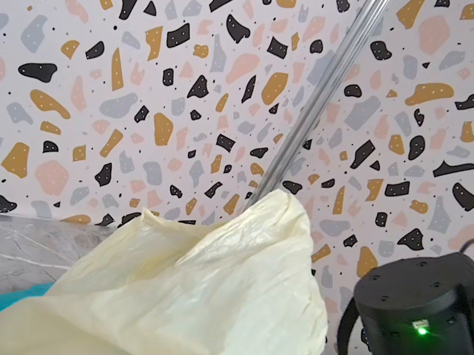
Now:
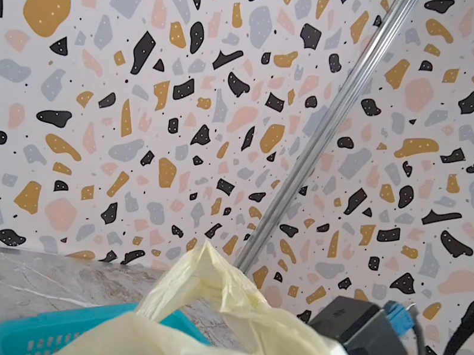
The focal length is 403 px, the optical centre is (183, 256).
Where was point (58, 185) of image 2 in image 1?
[47, 146]
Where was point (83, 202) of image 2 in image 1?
[75, 164]
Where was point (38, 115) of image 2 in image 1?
[20, 69]
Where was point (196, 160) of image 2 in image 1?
[194, 114]
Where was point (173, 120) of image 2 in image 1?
[168, 71]
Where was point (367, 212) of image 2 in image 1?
[375, 165]
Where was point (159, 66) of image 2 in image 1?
[150, 10]
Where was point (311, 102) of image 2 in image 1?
[317, 47]
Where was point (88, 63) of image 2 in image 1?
[71, 8]
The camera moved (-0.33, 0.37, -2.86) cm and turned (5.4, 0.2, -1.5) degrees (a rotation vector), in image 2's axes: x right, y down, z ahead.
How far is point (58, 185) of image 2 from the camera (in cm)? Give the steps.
In image 1: (47, 146)
Lens distortion: small, but non-square pixels can throw off triangulation
Depth ≈ 66.3 cm
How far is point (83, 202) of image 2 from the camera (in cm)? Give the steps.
In image 1: (75, 164)
Lens distortion: small, but non-square pixels can throw off triangulation
Depth ≈ 70.8 cm
